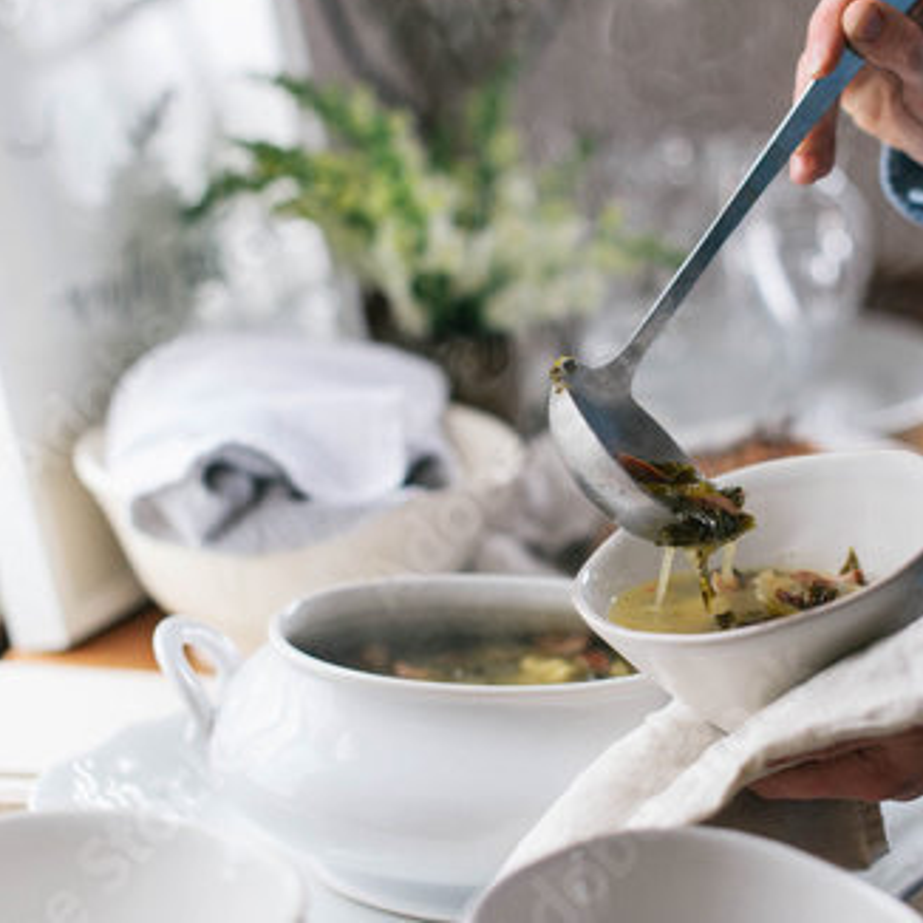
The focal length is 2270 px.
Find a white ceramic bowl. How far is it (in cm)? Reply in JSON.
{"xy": [400, 740], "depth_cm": 85.1}
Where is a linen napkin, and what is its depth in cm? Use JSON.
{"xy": [785, 729], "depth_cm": 75.2}
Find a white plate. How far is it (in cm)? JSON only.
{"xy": [822, 394], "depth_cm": 157.9}
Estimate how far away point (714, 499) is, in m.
0.84
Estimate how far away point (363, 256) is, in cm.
137.7
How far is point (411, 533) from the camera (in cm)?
114.1
